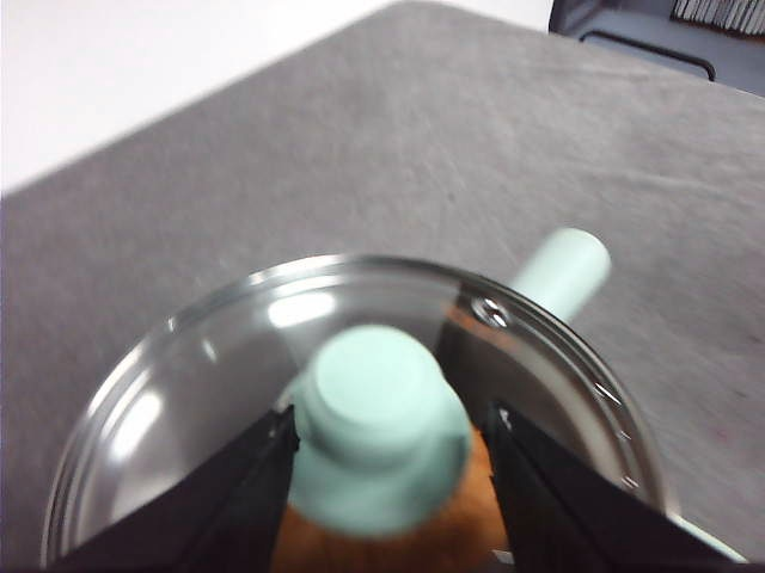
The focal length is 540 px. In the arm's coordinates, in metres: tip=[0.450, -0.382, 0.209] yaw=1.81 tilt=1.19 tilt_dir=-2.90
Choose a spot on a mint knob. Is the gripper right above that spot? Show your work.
Mint knob: pixel (380, 423)
Going straight down, the gripper lands at: (391, 396)
Error right in the image: about -0.002 m
Error up in the image: about -0.018 m
Image right, in the arm's axes = (cos(yaw), sin(yaw)) = (cos(1.81), sin(1.81)) = (-0.237, 0.972)
Image up, in the arm's axes = (-sin(yaw), cos(yaw)) = (-0.972, -0.237)
Move = error right * image right + error up * image up = -0.002 * (-0.237, 0.972) + (-0.018) * (-0.972, -0.237) = (0.018, 0.002) m
Target = tip + move = (0.450, -0.382) + (0.018, 0.002) = (0.468, -0.380) m
Length of the move = sqrt(0.018^2 + 0.002^2) = 0.018 m
Lined up (within 0.02 m)? 0.018 < 0.02, so yes
